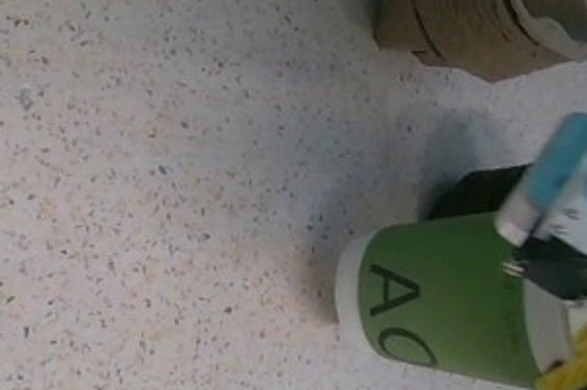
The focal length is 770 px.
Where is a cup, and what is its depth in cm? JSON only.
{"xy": [425, 292], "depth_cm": 33.0}
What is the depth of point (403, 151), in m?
0.46
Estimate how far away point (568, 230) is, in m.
0.21
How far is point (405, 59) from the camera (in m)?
0.47
